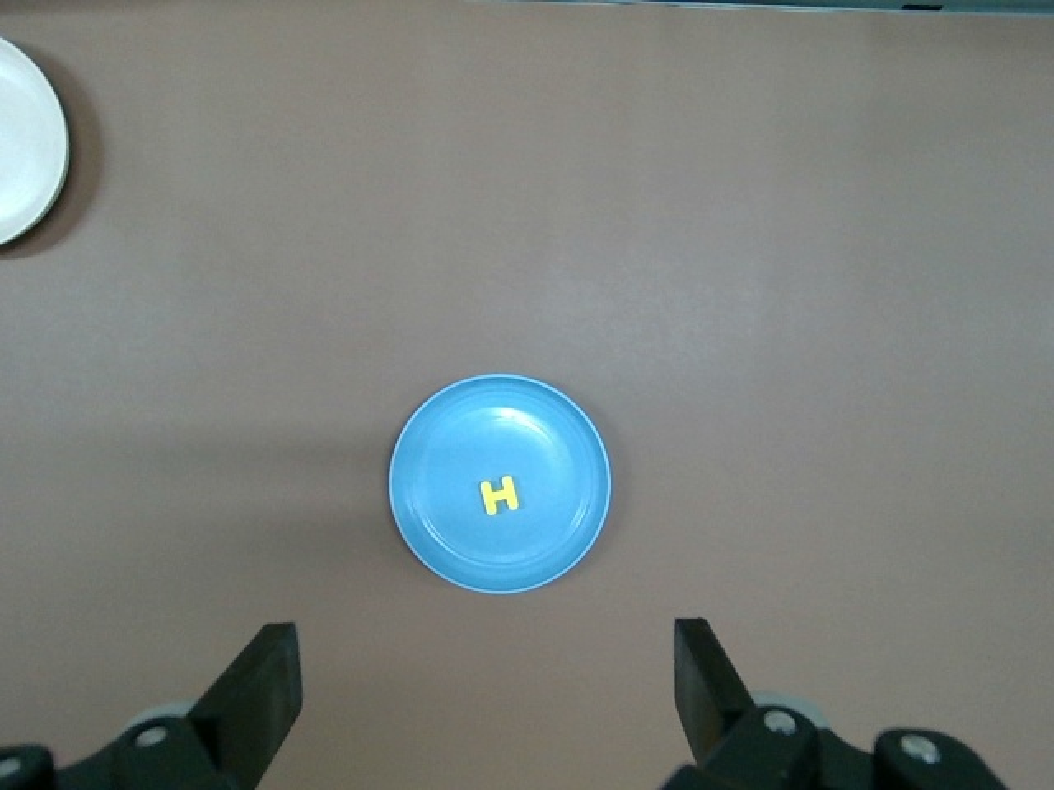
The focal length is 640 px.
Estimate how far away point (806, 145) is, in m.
0.582
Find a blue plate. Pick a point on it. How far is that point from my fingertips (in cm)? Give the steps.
Where the fingertips would meet: pixel (488, 629), depth ≈ 16.4 cm
Blue plate: pixel (544, 420), depth ≈ 58.1 cm
Forward = object depth − fingertip depth = 58.1 − 16.4 = 41.7 cm
Right of the fingertips ≈ 2.3 cm
Down from the fingertips ≈ -3.9 cm
Total distance = √(forward² + right² + down²) = √(41.7² + 2.3² + (-3.9)²) = 41.9 cm
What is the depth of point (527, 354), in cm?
58.8
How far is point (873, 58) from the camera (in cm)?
57.9
